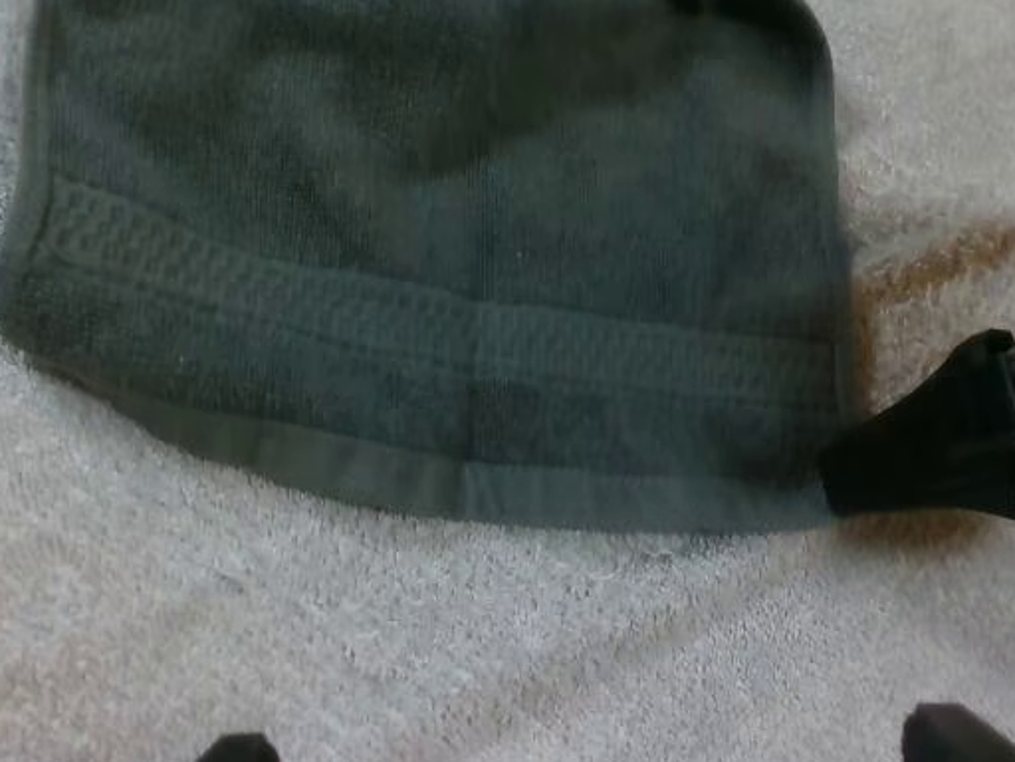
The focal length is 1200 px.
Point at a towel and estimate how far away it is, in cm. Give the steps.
Location: (435, 235)
Endpoints: (16, 187), (837, 187)
Span in pixels = 837 − 16 = 821 px
True span ≈ 26.4 cm
Depth = focal length × true span ÷ span in pixels = 1200 × 26.4 ÷ 821 = 38.6 cm
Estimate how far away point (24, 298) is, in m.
0.327
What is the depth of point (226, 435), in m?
0.333
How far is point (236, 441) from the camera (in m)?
0.334
